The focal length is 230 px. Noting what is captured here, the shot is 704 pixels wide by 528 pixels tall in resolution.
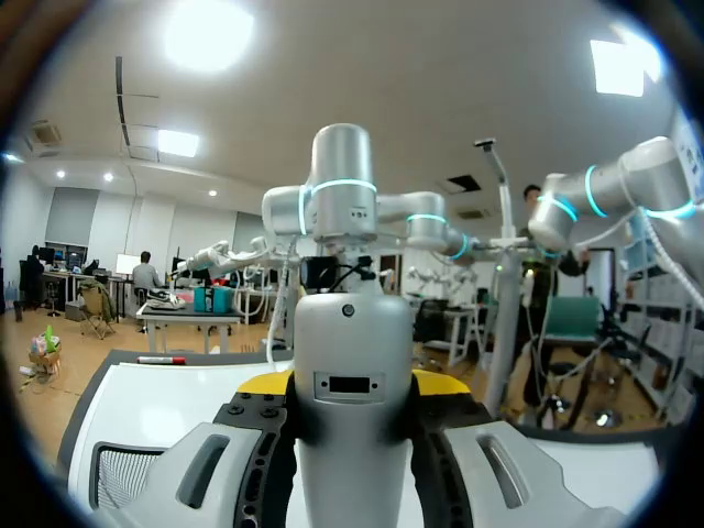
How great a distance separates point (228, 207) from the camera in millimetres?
4243

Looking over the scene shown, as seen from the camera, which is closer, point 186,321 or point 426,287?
point 186,321

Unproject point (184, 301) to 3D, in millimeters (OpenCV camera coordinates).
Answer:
(-1176, 201, 1253)

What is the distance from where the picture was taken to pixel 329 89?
158.0 cm

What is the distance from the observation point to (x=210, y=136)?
2121 mm

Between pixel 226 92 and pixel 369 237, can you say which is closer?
pixel 369 237

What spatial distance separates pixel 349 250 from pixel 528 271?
91.3 cm

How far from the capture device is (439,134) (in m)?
2.064

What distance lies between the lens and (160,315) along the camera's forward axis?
939mm

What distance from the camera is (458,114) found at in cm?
168.5

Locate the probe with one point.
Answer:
(352, 331)

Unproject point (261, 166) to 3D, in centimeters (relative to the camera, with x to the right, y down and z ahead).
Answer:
(-144.3, -158.3, 302.3)

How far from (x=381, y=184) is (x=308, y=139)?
4.884 ft

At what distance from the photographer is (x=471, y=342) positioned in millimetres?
3235

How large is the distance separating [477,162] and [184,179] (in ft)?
14.722

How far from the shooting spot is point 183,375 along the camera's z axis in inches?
14.86

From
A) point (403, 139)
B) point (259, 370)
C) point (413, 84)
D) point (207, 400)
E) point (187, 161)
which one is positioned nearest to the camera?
point (207, 400)

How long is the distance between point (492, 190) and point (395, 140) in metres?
1.859
